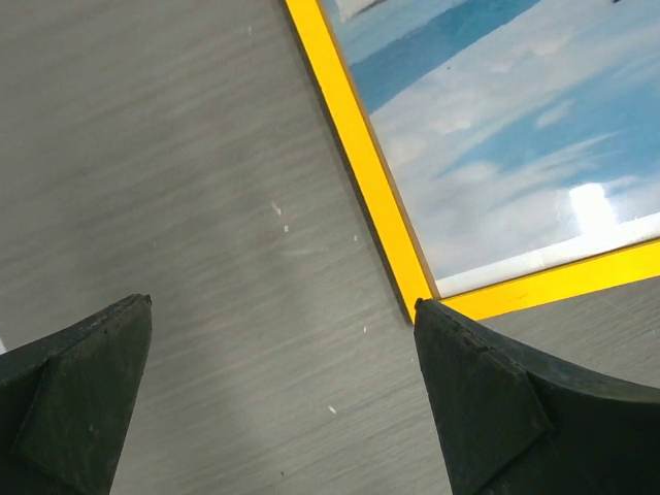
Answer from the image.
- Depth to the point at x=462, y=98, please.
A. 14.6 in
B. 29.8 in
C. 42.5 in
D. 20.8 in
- A.
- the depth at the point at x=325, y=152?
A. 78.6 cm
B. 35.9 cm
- B.
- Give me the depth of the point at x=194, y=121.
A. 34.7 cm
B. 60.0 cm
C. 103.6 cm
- A.
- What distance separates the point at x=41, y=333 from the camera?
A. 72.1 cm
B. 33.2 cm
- B.
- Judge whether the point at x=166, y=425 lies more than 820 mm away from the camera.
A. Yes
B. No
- B.
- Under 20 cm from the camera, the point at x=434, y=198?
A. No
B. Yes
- A.
